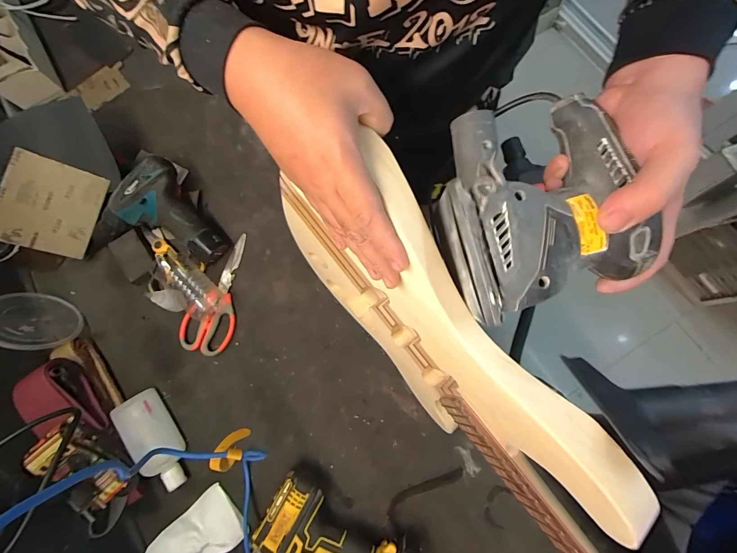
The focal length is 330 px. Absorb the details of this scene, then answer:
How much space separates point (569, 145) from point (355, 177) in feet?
0.622

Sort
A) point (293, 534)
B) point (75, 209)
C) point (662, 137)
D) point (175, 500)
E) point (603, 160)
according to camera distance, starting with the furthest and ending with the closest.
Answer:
point (75, 209) → point (175, 500) → point (293, 534) → point (603, 160) → point (662, 137)

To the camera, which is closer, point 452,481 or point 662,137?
point 662,137

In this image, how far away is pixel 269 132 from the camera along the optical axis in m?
0.249

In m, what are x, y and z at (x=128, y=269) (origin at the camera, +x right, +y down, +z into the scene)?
(-0.397, -0.012, 0.553)

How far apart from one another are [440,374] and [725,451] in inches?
19.16

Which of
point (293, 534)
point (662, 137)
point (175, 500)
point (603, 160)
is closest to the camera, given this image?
point (662, 137)

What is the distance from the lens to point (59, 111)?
0.504 m

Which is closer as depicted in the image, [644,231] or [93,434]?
[644,231]

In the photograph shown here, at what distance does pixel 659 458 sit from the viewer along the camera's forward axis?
0.230 metres

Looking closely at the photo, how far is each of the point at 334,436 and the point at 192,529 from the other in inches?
9.20

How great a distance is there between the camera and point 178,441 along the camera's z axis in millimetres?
508

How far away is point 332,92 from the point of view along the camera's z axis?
8.90 inches

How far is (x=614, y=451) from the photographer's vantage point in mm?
245

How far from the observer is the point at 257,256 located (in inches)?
22.42

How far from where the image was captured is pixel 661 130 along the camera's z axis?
0.754ft

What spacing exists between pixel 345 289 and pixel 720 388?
1.310 ft

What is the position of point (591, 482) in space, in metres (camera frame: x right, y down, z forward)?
(0.160, 0.147, 0.239)

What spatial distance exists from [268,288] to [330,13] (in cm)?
40.6

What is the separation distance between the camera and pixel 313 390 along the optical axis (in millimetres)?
520

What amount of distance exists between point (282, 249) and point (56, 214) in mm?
352

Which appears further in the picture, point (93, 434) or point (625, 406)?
point (93, 434)

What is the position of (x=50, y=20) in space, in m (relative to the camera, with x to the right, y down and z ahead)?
(-0.650, -0.522, 0.683)
